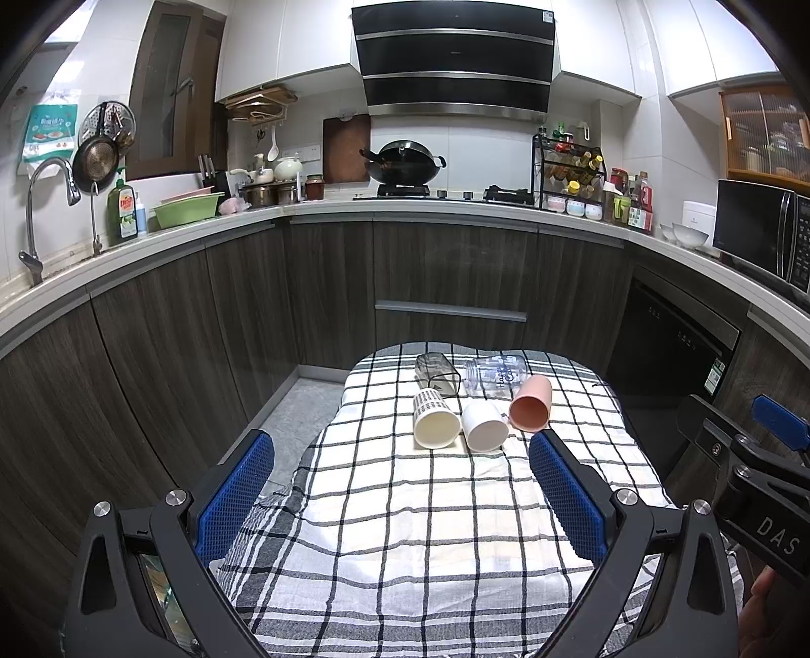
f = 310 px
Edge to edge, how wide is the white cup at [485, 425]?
about 0.066 meters
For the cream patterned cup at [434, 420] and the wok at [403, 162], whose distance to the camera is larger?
the wok
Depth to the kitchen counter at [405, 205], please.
about 1.012 meters
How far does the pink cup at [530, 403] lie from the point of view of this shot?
about 0.518 meters
